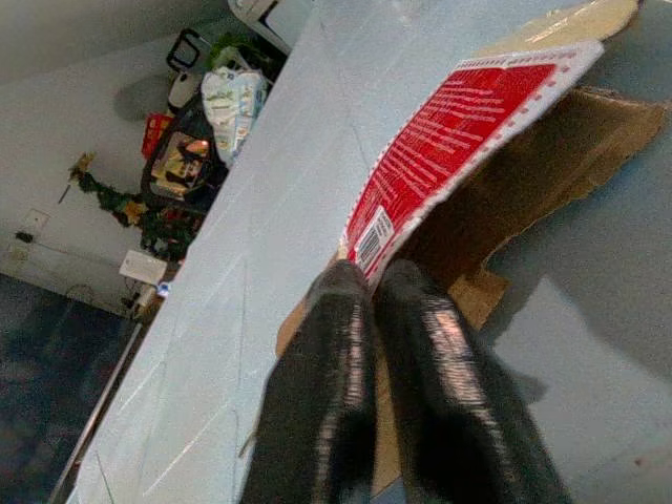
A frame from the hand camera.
**Question:** What depth does the camera see the surface at (x=402, y=96) at in inches? Roughly is fine.
**Answer:** 8

**Question:** What depth does the camera see the surface at (x=592, y=258) at in inches? Roughly is fine.
**Answer:** 3

**Question:** What depth does the camera see the surface at (x=465, y=249) at in inches? Roughly is fine.
**Answer:** 4

**Question:** What depth does the camera see the surface at (x=423, y=159) at in inches? Roughly is fine.
**Answer:** 5

**Question:** What depth does the camera see the surface at (x=235, y=327) at in inches? Roughly is fine.
**Answer:** 9

**Question:** What depth does the camera see the surface at (x=520, y=19) at in inches? Roughly is fine.
**Answer:** 6

